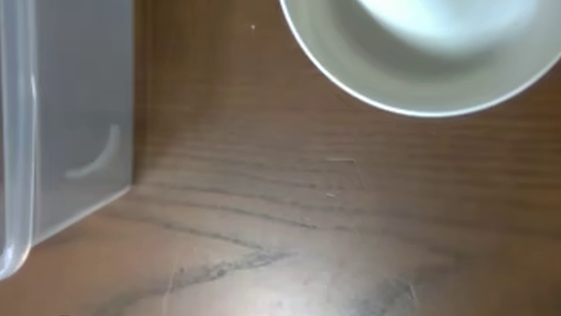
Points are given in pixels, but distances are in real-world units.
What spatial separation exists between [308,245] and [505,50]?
0.129 m

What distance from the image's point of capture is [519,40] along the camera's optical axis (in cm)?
22.5

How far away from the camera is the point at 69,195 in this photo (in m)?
0.255

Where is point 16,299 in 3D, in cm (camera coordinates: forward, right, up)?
(31.6, -14.1, -7.7)

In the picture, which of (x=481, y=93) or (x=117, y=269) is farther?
(x=117, y=269)

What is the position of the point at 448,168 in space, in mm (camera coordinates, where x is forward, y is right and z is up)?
(251, 78, -5)

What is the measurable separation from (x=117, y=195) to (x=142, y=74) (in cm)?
6.2

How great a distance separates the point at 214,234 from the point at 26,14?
0.451ft

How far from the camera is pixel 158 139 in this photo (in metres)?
0.283

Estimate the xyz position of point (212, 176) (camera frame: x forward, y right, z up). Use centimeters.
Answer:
(27.9, -3.2, -0.9)

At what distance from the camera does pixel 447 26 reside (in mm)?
240

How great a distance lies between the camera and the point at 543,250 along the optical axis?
0.805ft

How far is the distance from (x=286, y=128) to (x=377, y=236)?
0.221 ft

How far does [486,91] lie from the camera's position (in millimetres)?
210

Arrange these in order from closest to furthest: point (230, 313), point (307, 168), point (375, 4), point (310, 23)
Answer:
point (310, 23), point (375, 4), point (307, 168), point (230, 313)

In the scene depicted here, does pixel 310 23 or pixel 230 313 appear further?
pixel 230 313

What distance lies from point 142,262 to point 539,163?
0.202 metres

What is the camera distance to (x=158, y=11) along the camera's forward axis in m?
0.273

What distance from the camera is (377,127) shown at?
0.840ft

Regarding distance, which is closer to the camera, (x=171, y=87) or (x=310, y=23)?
(x=310, y=23)

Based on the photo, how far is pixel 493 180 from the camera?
0.809 feet

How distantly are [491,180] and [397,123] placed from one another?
51mm

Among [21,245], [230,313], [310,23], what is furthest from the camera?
[230,313]
